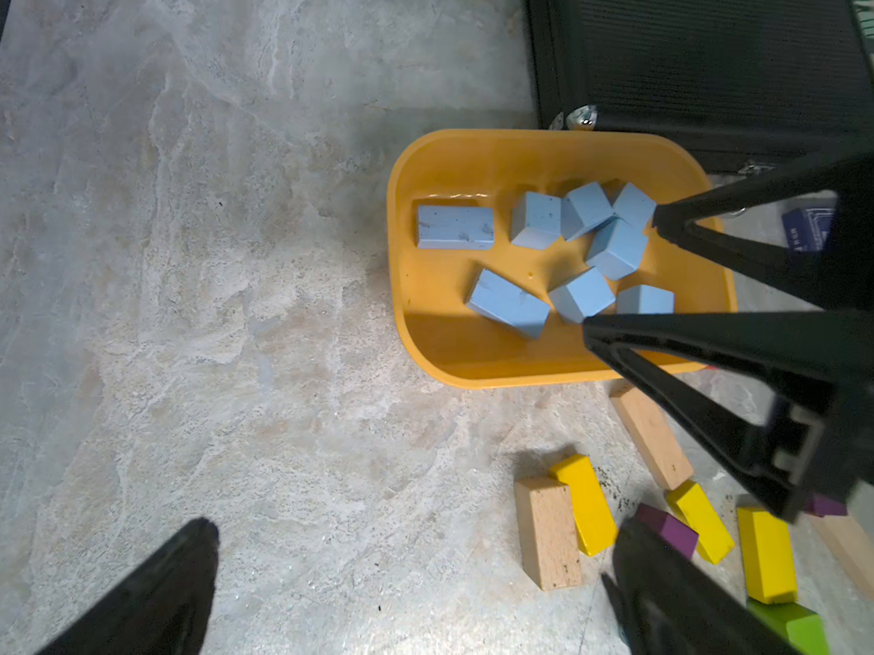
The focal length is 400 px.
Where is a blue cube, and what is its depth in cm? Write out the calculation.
Pixel: (535, 230)
Endpoints: (512, 219), (560, 222)
Apparent size = √((560 − 512)² + (222 − 219)²) = 48 px
Actual size ≈ 3.7 cm
Distance from the camera = focal length × actual size / apparent size = 400 × 3.7 / 48 = 30.8 cm
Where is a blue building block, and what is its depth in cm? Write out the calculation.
Pixel: (451, 228)
Endpoints: (417, 227), (493, 228)
Apparent size = √((493 − 417)² + (228 − 227)²) = 76 px
Actual size ≈ 6.0 cm
Distance from the camera = focal length × actual size / apparent size = 400 × 6.0 / 76 = 31.6 cm
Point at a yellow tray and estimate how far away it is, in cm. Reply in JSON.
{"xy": [455, 166], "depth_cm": 30.4}
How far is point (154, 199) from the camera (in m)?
0.298
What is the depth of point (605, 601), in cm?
29.6
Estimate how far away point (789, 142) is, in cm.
32.8
